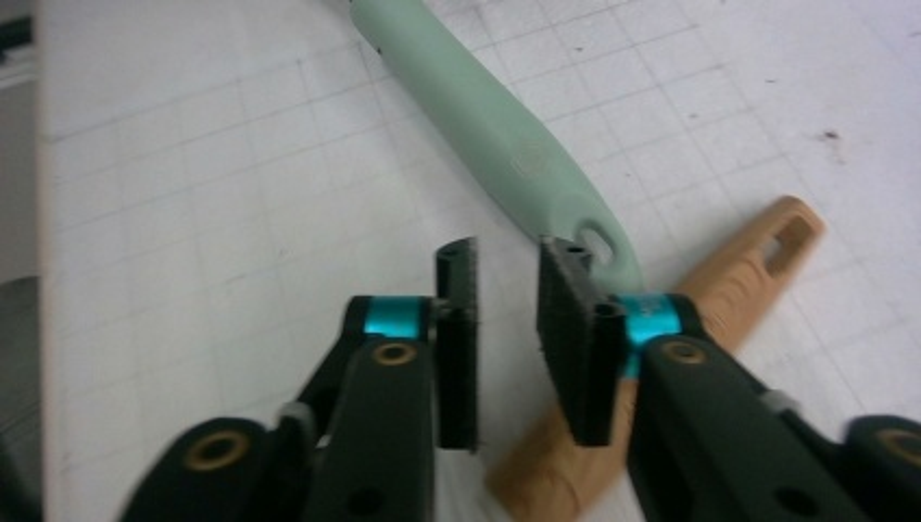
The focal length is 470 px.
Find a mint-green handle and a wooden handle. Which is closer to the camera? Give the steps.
Mint-green handle: at (515, 157), depth ≈ 13.4 cm
Wooden handle: at (550, 477), depth ≈ 10.2 cm
Compare the depths: 10.2 < 13.4
Closer to the camera: wooden handle
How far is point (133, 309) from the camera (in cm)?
14.9
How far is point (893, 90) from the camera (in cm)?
15.9
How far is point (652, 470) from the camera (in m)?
0.067
